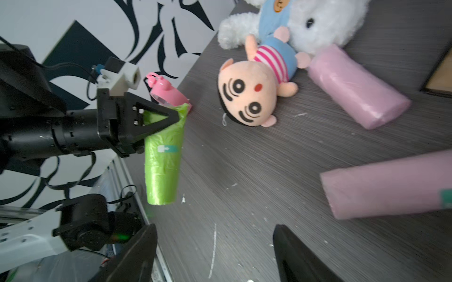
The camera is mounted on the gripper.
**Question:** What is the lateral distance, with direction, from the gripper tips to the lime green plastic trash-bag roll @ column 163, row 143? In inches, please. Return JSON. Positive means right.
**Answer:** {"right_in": -3.4}

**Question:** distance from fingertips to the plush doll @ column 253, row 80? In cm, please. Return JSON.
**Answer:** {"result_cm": 23.4}

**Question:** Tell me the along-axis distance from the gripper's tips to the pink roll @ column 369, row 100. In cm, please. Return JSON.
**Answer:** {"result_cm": 14.8}

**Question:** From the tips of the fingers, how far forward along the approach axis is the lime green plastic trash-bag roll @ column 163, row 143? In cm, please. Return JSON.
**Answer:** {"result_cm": 15.9}

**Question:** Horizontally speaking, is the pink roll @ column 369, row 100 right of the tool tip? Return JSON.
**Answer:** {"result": true}

